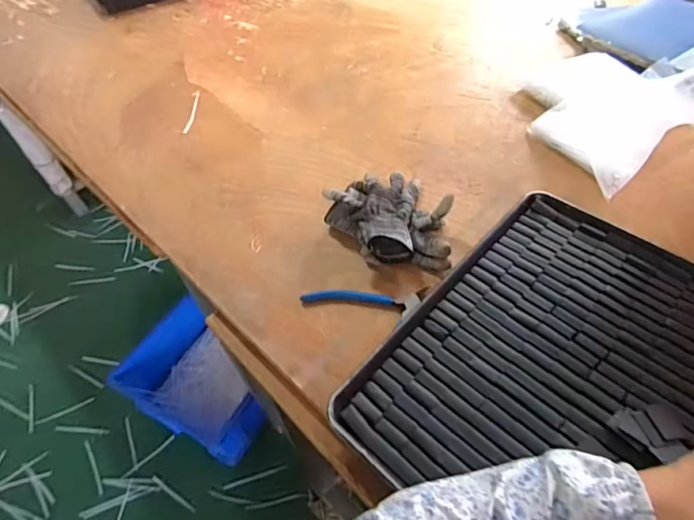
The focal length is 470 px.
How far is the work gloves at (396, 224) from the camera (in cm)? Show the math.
Edge pixels: (324, 216), (447, 216)
True size ≈ 16.1 cm
Size in the image = 447 − 324 = 123 px
Depth = focal length × true size ÷ size in the image = 470 × 16.1 ÷ 123 = 61.5 cm
